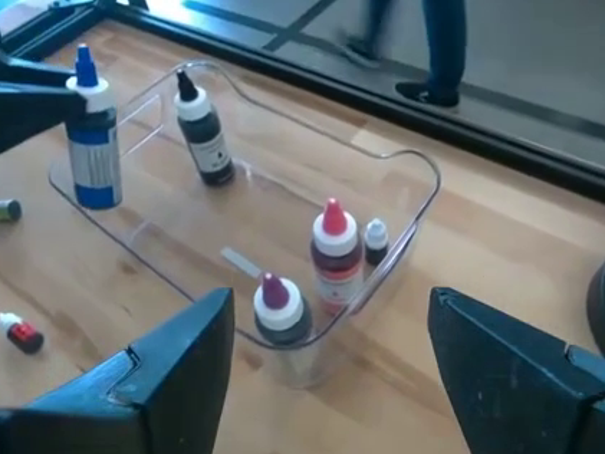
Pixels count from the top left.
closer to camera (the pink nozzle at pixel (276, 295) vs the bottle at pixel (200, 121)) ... The pink nozzle
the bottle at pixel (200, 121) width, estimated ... 3.3 centimeters
